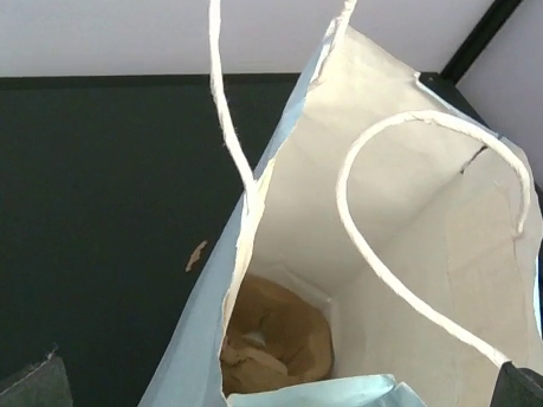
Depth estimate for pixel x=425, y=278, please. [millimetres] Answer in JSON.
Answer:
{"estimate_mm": 267}
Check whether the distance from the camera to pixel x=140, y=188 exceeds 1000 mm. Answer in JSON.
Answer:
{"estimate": false}
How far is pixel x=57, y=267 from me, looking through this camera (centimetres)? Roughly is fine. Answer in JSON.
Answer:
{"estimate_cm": 39}
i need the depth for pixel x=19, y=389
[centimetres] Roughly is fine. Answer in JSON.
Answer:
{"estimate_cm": 8}
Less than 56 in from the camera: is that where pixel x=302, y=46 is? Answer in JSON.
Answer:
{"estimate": true}
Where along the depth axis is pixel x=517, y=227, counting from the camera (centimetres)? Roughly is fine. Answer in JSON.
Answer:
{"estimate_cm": 21}
